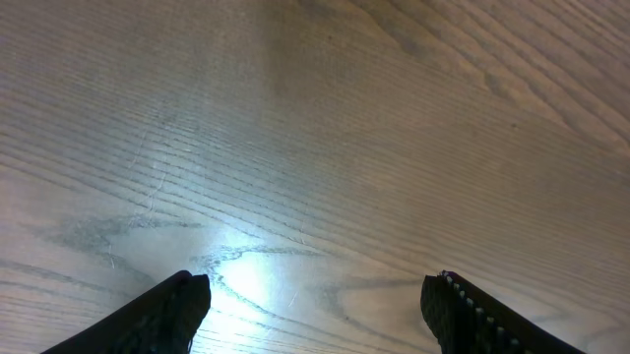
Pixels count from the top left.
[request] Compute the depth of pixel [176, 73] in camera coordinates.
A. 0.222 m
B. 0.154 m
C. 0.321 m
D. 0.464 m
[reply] A.
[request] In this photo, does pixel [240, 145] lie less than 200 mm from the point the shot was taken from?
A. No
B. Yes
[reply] A.
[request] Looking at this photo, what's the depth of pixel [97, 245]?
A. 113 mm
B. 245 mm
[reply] B.
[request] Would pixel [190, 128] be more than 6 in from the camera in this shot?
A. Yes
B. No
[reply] A.
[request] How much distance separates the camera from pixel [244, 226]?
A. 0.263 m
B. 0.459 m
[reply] A.
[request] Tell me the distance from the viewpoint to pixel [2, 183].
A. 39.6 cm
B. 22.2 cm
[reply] B.
